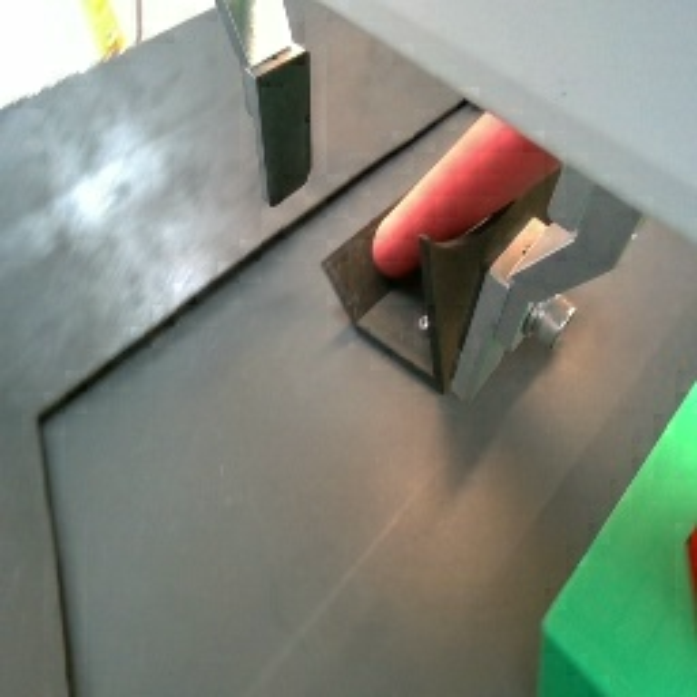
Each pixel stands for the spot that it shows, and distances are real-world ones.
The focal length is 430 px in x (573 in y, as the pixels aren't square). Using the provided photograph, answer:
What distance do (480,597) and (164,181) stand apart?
1.190 ft

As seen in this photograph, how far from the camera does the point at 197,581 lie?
211mm

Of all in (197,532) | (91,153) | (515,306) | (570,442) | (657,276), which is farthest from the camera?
(91,153)

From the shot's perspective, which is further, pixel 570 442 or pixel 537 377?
pixel 537 377

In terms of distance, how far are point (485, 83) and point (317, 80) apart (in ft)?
1.419

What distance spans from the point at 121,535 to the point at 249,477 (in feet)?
0.253

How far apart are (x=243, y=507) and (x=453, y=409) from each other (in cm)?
12.2

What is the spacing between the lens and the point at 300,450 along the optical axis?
0.246 m

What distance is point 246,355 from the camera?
1.037ft

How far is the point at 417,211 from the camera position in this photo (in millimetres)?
249

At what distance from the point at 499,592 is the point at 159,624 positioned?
6.14 inches

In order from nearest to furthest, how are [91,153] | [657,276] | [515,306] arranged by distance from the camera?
[515,306] < [657,276] < [91,153]

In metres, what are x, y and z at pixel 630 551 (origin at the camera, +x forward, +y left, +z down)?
(0.121, -0.083, 0.043)

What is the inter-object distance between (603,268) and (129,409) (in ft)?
1.019

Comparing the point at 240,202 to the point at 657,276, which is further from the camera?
the point at 240,202

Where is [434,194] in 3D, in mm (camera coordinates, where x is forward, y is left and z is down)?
(233, -51, -65)

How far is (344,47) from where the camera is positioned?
479mm

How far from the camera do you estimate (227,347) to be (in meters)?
0.329

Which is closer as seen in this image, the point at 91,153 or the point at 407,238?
the point at 407,238

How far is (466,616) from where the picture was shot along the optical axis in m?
0.170

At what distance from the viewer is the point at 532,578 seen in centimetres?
17.2

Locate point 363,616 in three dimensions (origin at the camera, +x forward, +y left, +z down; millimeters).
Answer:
(180, -10, 85)

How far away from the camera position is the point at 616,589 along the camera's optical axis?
11.6 centimetres
